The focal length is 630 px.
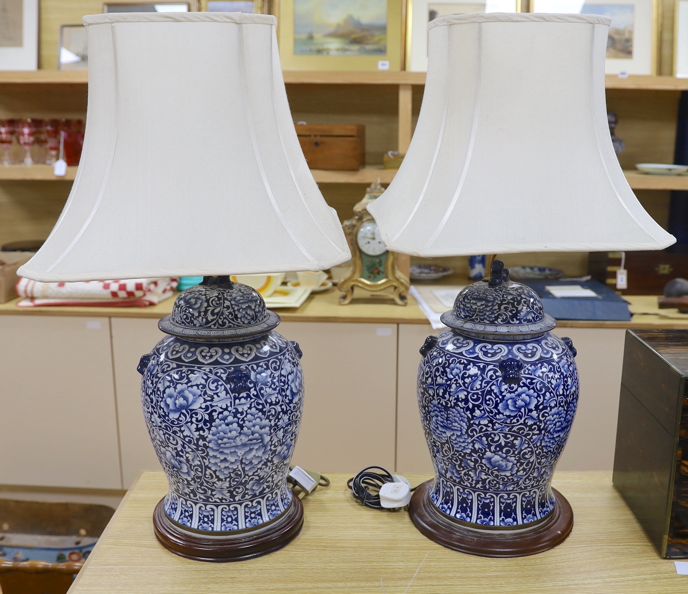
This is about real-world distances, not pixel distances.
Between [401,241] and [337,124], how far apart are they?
1.47 m

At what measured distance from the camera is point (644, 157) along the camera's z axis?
248 centimetres

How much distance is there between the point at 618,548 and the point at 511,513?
16 centimetres

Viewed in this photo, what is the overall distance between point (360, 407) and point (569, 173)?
1.39 m

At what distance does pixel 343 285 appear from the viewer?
6.96 ft

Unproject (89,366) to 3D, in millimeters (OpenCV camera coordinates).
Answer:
(-831, 227, 2064)

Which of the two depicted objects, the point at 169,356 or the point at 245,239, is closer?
the point at 245,239

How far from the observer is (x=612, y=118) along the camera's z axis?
222 cm

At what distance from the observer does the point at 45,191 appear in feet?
8.41

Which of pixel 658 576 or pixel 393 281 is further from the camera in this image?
pixel 393 281

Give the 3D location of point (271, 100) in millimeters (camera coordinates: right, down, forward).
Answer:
(-88, -238, 765)

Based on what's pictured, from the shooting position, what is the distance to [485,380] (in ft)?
2.83

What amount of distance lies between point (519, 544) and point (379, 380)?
3.67 feet

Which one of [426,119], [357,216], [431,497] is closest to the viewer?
[426,119]

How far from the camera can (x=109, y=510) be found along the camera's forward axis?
183 cm

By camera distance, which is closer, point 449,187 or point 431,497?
point 449,187

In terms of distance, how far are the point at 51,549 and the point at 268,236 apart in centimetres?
152

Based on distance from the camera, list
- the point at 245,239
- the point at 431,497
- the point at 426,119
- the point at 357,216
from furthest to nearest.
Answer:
the point at 357,216, the point at 431,497, the point at 426,119, the point at 245,239

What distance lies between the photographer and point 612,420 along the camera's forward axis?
6.60 feet

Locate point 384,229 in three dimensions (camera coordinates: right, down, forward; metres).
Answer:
(0.05, -0.09, 0.86)

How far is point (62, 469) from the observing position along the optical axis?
214cm

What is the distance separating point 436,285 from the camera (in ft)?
7.95

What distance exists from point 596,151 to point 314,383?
4.55 ft
